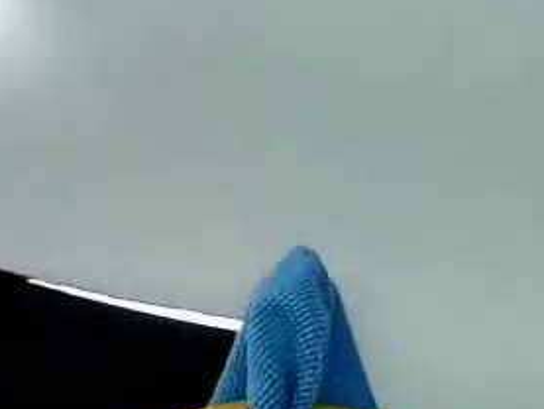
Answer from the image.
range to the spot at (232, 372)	10.4 cm
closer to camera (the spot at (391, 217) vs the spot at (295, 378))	the spot at (295, 378)
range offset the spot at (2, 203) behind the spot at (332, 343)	8.9 cm
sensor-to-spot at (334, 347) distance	10.7 cm
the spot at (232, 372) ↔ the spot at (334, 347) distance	2.9 cm
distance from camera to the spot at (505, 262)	13.8 cm
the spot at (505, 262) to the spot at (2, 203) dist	24.6 cm
